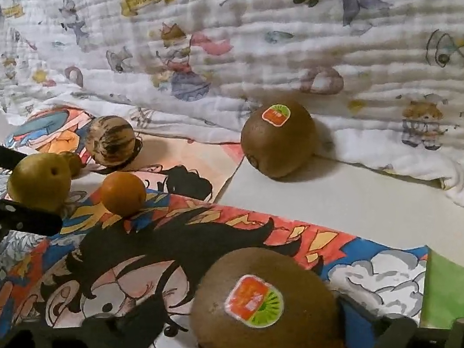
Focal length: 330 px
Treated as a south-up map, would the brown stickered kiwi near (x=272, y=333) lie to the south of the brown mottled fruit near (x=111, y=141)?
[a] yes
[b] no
b
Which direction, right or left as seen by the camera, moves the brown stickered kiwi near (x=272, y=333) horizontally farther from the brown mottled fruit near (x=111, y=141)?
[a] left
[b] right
b
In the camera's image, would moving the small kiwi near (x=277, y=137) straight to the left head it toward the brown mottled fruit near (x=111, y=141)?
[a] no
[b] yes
b
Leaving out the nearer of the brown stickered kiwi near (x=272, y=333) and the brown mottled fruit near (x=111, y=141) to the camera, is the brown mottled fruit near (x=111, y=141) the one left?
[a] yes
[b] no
a
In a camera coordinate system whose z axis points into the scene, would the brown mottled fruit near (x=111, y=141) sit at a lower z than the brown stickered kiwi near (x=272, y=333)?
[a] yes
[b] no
b
